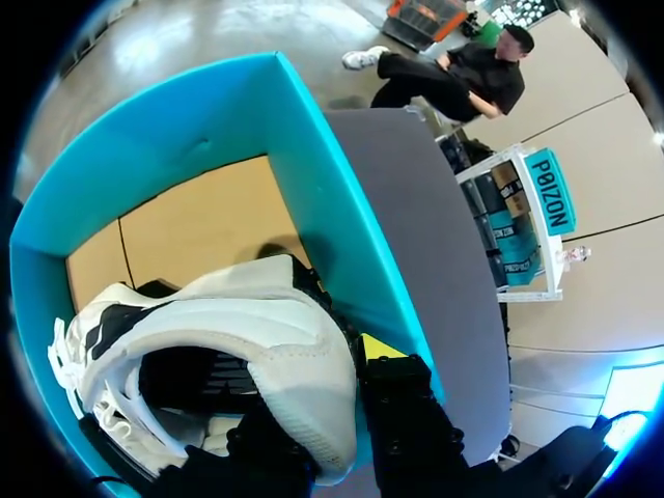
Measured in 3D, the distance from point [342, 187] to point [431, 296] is 240 millimetres.
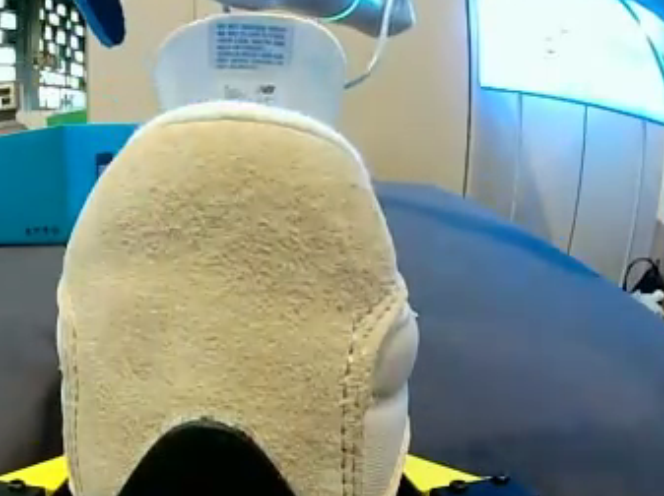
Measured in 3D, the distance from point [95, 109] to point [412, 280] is 2752 millimetres.
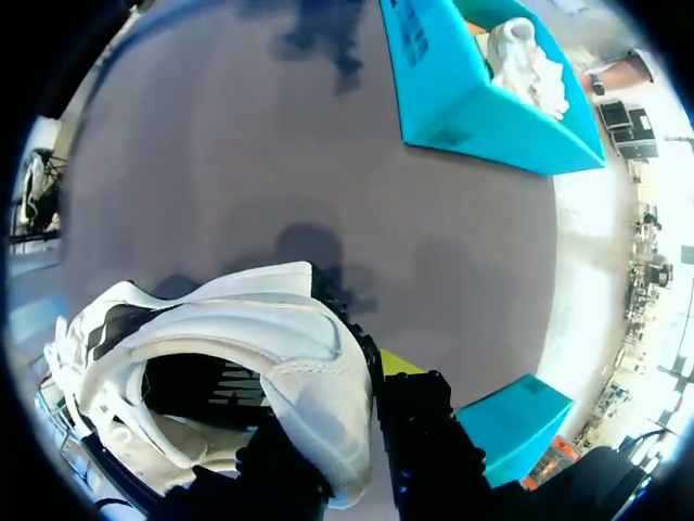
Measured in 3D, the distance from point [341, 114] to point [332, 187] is 89 millimetres.
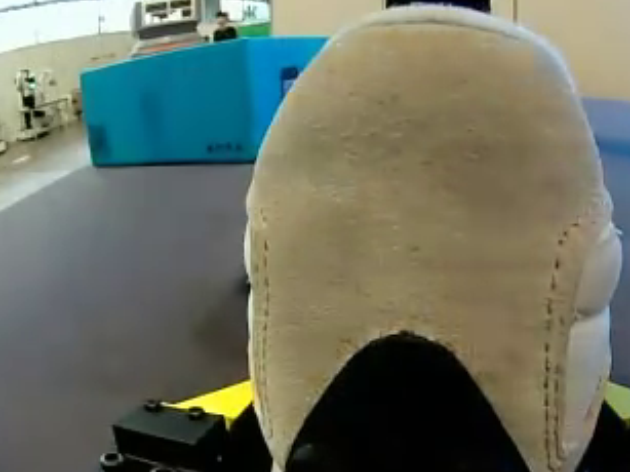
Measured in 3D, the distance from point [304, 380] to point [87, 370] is 152 millimetres.
